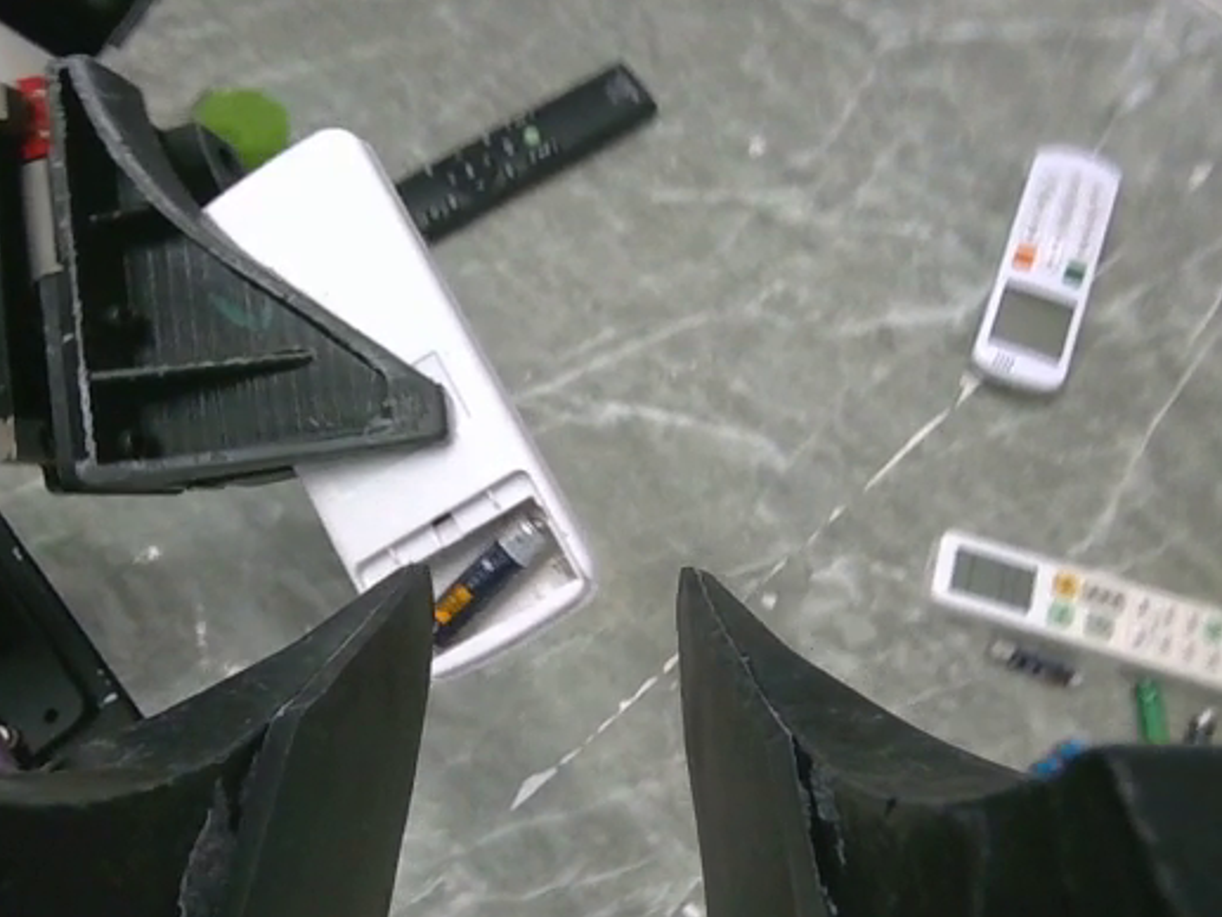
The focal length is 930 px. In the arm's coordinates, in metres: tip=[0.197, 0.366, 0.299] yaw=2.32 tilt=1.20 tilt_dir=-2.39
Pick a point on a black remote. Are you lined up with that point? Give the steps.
Black remote: pixel (577, 124)
Going straight down, the gripper lands at: (581, 718)
Gap right in the image ~ -0.003 m
Gap up in the image ~ 0.317 m
Image right, in the arm's axes = (cos(yaw), sin(yaw)) = (cos(2.32), sin(2.32)) = (-0.681, 0.732)
Image up, in the arm's axes = (-sin(yaw), cos(yaw)) = (-0.732, -0.681)
Move = gap right * image right + gap up * image up = -0.003 * (-0.681, 0.732) + 0.317 * (-0.732, -0.681) = (-0.230, -0.218) m
Goal = tip + move = (0.197, 0.366) + (-0.230, -0.218) = (-0.033, 0.148) m
Length of the move = sqrt((-0.230)**2 + (-0.218)**2) = 0.317 m
Lined up (within 0.02 m)? 0.317 >= 0.02, so no
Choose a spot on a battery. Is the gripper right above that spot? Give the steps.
Battery: pixel (521, 549)
Going straight down, the gripper lands at: (581, 718)
Gap right in the image ~ -0.010 m
Gap up in the image ~ 0.023 m
Image right, in the arm's axes = (cos(yaw), sin(yaw)) = (cos(2.32), sin(2.32)) = (-0.681, 0.732)
Image up, in the arm's axes = (-sin(yaw), cos(yaw)) = (-0.732, -0.681)
Move = gap right * image right + gap up * image up = -0.010 * (-0.681, 0.732) + 0.023 * (-0.732, -0.681) = (-0.010, -0.023) m
Goal = tip + move = (0.197, 0.366) + (-0.010, -0.023) = (0.187, 0.343) m
Length of the move = sqrt((-0.010)**2 + (-0.023)**2) = 0.025 m
Lined up (within 0.02 m)? 0.025 >= 0.02, so no
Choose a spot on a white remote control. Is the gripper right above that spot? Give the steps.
White remote control: pixel (1034, 313)
Going straight down, the gripper lands at: (581, 718)
Gap right in the image ~ 0.231 m
Gap up in the image ~ 0.200 m
Image right, in the arm's axes = (cos(yaw), sin(yaw)) = (cos(2.32), sin(2.32)) = (-0.681, 0.732)
Image up, in the arm's axes = (-sin(yaw), cos(yaw)) = (-0.732, -0.681)
Move = gap right * image right + gap up * image up = 0.231 * (-0.681, 0.732) + 0.200 * (-0.732, -0.681) = (-0.304, 0.033) m
Goal = tip + move = (0.197, 0.366) + (-0.304, 0.033) = (-0.107, 0.399) m
Length of the move = sqrt((-0.304)**2 + 0.033**2) = 0.306 m
Lined up (within 0.02 m)? 0.306 >= 0.02, so no
